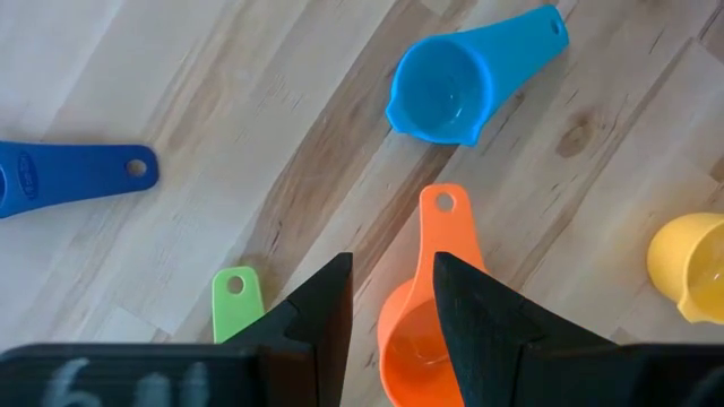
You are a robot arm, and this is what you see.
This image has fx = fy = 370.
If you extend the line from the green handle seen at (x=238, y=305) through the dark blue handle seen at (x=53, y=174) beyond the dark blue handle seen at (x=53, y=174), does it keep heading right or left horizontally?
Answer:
left
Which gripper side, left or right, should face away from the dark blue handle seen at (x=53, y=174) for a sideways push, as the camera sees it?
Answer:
right
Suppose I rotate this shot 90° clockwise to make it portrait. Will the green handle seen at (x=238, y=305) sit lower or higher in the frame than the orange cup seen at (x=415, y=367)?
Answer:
higher
